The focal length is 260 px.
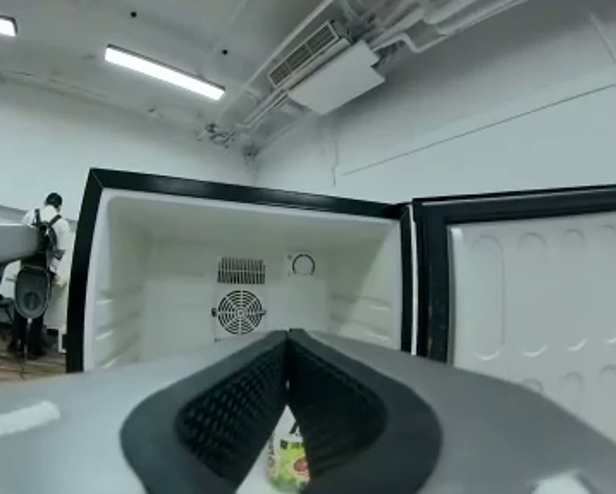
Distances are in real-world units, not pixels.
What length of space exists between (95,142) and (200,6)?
227.2cm

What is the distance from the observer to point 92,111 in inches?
99.98

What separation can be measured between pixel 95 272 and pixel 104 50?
11.673 ft

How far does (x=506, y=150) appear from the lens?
1560mm

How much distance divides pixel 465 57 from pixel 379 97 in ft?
3.106

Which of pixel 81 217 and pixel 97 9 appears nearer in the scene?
pixel 81 217

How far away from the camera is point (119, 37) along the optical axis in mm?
1832

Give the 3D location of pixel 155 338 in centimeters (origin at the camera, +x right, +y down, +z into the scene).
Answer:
(-26.3, 17.0, 41.5)

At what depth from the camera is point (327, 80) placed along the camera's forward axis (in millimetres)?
2148

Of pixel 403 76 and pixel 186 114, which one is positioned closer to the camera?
pixel 403 76

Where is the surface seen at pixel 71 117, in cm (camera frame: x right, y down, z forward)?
(-316.2, -158.8, 237.4)

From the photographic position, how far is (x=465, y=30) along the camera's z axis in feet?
5.370

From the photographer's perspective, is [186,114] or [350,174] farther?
[186,114]

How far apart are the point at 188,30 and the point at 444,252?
3.147 metres

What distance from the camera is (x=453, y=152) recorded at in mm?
1876

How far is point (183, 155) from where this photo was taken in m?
3.499

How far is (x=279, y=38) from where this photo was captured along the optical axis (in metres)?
2.212

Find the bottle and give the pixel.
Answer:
(289, 453)
